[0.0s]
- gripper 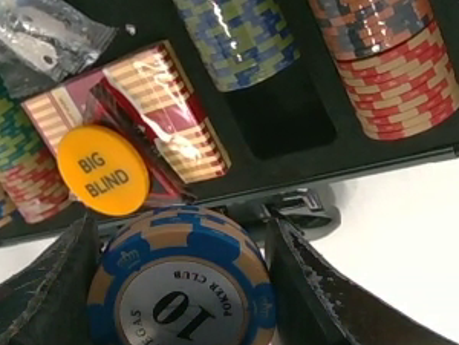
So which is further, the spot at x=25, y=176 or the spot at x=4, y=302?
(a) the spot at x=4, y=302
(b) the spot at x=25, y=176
b
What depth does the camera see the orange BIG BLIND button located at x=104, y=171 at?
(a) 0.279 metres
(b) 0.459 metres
a
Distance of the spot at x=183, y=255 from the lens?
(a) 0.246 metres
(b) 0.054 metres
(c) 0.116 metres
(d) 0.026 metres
c
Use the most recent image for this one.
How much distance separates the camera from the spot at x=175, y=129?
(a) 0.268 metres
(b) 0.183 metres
a
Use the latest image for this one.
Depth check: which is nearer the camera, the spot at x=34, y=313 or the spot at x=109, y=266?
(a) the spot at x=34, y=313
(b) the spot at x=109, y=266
a
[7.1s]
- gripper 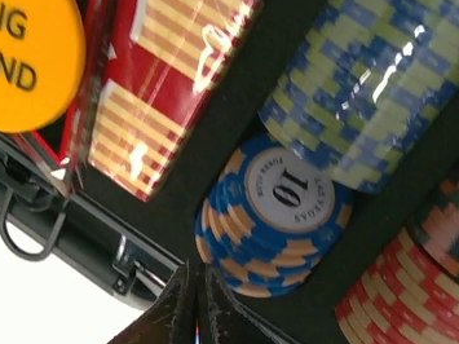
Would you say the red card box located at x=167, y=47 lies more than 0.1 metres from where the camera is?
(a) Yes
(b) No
a
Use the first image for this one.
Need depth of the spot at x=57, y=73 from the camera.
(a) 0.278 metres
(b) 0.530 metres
a
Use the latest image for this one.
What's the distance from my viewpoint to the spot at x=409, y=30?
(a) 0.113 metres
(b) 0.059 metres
a
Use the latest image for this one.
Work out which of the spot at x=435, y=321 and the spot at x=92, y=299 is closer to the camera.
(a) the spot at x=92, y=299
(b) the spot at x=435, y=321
b
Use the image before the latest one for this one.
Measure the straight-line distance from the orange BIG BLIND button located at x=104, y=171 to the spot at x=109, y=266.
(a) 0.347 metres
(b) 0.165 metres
b
